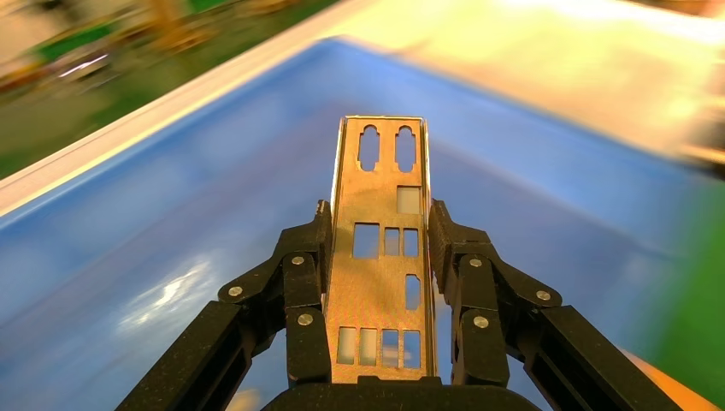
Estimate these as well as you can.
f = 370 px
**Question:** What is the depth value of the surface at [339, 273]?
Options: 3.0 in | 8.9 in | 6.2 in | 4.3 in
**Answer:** 6.2 in

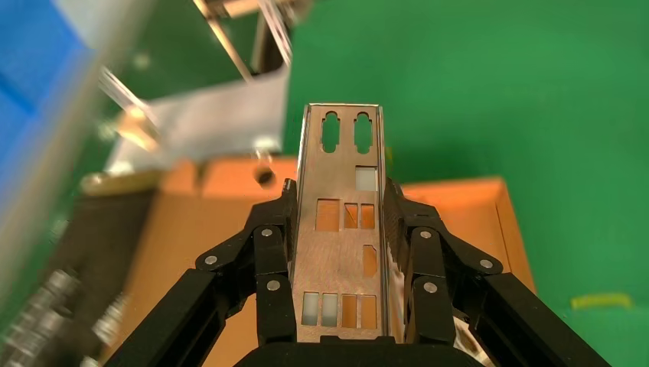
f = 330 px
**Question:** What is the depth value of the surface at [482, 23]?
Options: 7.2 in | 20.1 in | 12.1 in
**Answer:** 20.1 in

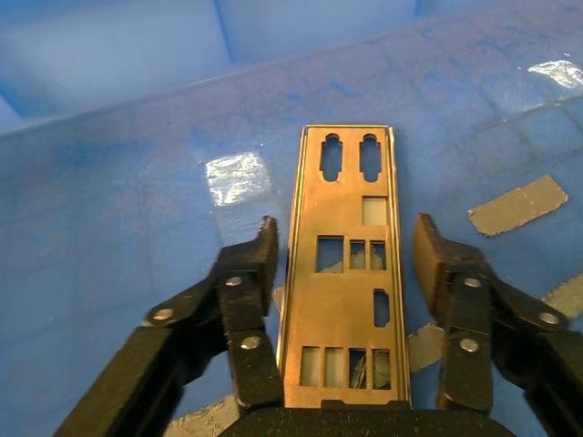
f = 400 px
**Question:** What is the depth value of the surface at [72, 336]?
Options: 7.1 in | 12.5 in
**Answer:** 7.1 in

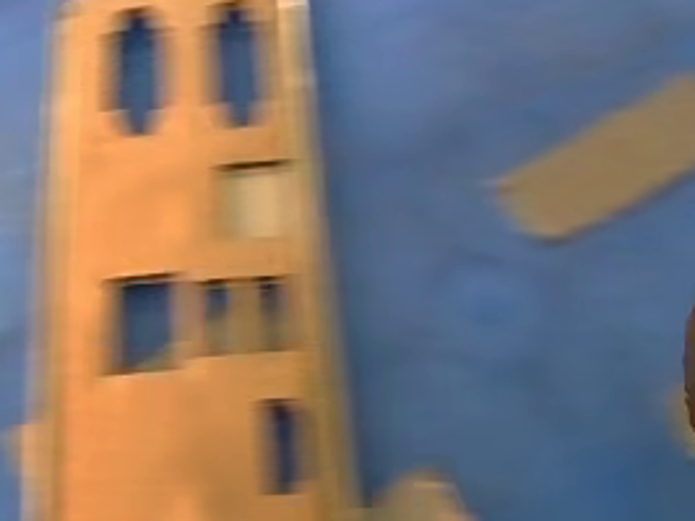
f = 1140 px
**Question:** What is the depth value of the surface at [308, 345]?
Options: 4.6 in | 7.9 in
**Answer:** 7.9 in

